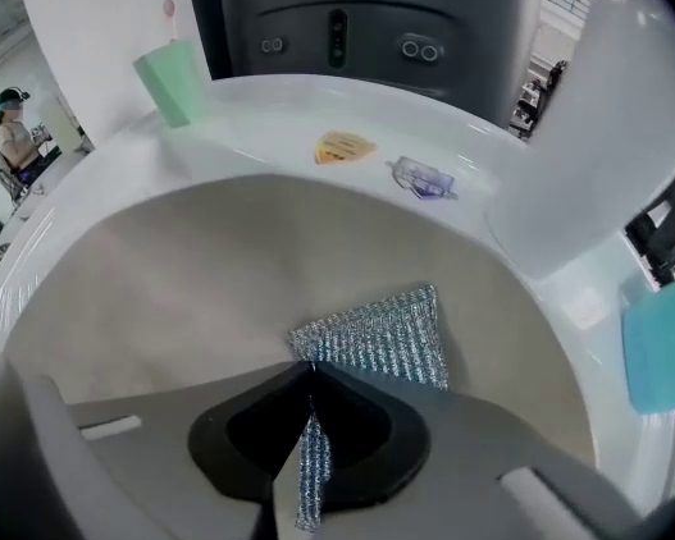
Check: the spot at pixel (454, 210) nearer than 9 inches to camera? Yes
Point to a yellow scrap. (343, 149)
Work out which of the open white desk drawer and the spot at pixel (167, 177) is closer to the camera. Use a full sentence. I don't see any open white desk drawer in this image.
